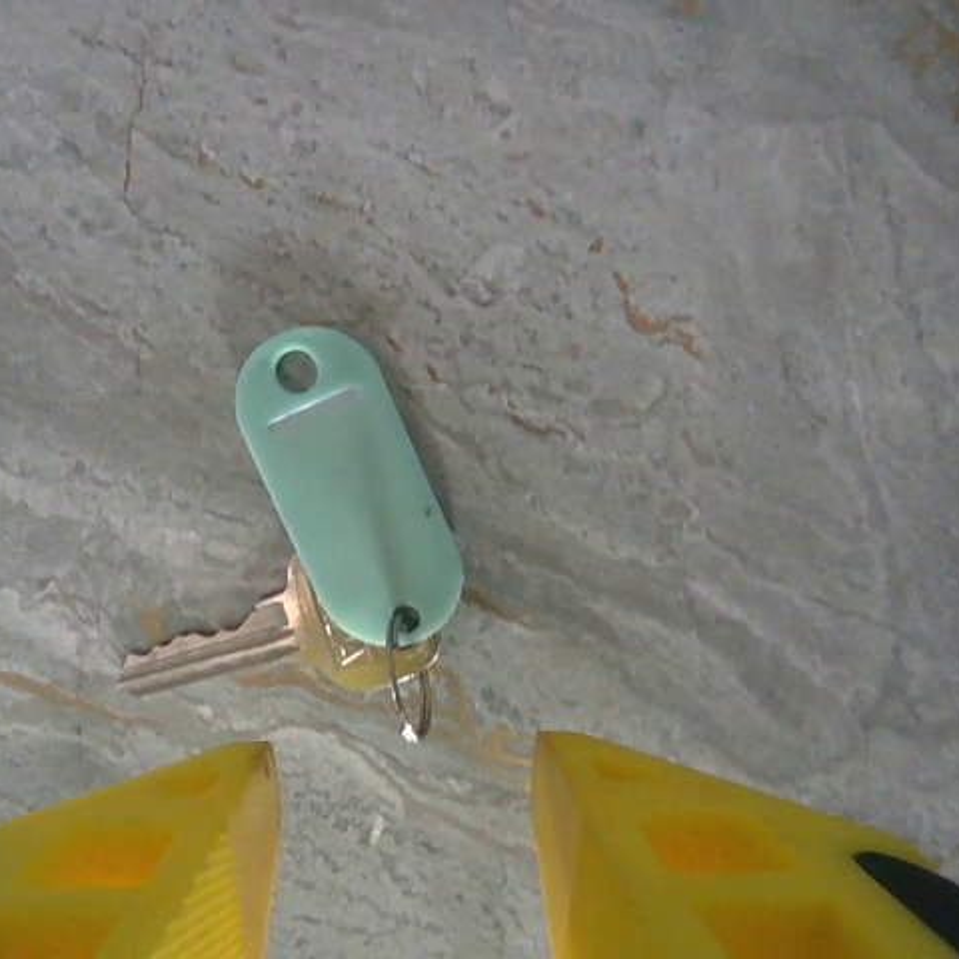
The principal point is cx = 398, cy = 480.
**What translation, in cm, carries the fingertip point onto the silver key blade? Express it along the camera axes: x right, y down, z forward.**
(-3.4, -0.7, 3.3)

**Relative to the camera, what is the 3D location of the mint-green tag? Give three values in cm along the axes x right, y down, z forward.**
(-1.0, -0.6, 11.4)

